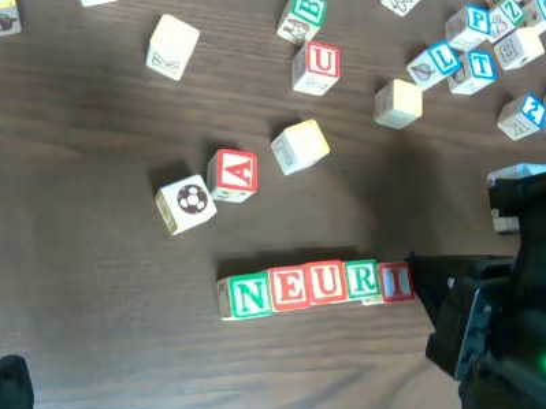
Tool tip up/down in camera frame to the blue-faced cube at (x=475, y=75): Up
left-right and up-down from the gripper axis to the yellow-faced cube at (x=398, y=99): 5.3 in to the right and 0.1 in up
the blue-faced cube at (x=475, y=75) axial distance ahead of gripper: 14.8 in
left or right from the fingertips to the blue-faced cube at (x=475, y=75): Right
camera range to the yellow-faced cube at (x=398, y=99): 15.2 in
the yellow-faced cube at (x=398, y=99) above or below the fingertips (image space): Above
